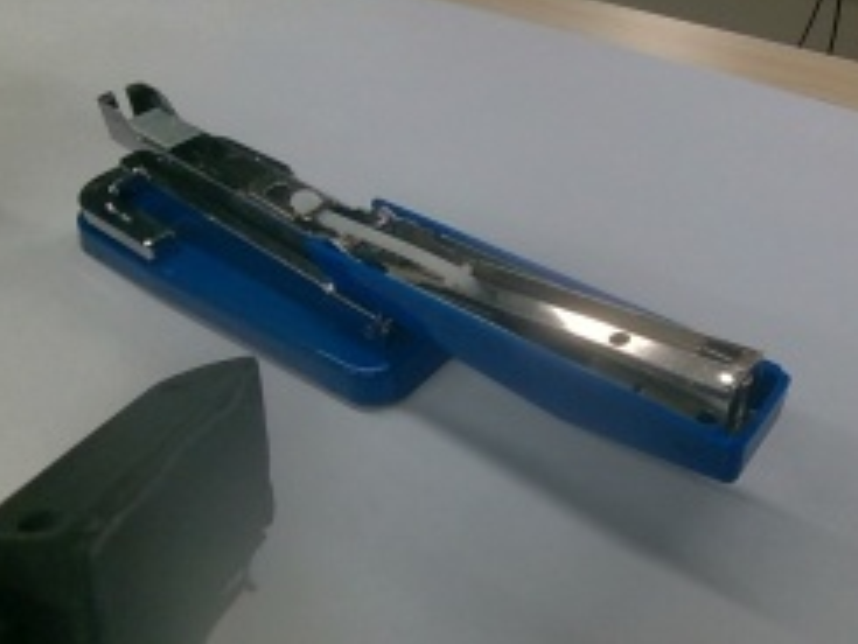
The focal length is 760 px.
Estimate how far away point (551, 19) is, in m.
0.433
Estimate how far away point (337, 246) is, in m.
0.181
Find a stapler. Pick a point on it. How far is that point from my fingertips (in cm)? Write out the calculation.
Where the fingertips would meet: pixel (598, 382), depth: about 11.2 cm
Stapler: pixel (407, 288), depth: about 17.0 cm
Forward = object depth - fingertip depth = 17.0 - 11.2 = 5.8 cm
Right of the fingertips: about -3.8 cm
Down from the fingertips: about -1.8 cm
Total distance = sqrt(forward^2 + right^2 + down^2) = sqrt(5.8^2 + (-3.8)^2 + (-1.8)^2) = 7.2 cm
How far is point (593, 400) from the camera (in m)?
0.150
